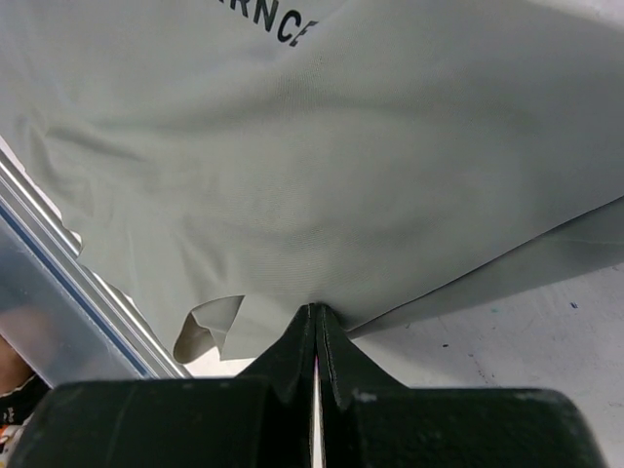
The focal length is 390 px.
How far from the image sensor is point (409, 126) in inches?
3.72

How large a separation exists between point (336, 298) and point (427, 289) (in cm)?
3.3

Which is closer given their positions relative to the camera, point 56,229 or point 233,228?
point 233,228

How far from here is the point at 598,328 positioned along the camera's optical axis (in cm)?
9.5

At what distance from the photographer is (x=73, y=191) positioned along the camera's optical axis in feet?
0.67

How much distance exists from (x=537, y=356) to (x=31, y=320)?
516mm

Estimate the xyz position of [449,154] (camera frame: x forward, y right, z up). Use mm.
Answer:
(93, 32, 21)

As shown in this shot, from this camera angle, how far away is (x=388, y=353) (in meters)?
0.14

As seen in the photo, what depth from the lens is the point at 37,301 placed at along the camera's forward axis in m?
0.37

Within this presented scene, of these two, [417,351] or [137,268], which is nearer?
[417,351]

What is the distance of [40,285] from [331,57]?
357 millimetres

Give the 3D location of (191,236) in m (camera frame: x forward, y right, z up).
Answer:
(0.167, -0.056, 0.002)

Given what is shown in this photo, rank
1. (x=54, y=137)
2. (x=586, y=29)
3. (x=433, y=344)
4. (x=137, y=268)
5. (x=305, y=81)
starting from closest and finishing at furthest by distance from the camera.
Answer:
(x=586, y=29)
(x=305, y=81)
(x=433, y=344)
(x=54, y=137)
(x=137, y=268)

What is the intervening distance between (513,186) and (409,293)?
0.156 ft

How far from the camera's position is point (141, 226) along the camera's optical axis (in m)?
0.19

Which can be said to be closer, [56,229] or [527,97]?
[527,97]

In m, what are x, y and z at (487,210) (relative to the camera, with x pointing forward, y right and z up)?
(0.094, 0.041, 0.007)

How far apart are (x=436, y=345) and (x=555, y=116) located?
8.0 centimetres

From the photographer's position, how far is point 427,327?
12.6 cm

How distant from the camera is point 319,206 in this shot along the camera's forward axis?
0.395ft

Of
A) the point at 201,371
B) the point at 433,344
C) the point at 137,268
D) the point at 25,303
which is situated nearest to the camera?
the point at 433,344

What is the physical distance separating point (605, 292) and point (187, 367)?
0.24 metres

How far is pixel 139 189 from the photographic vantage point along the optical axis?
17.0 centimetres
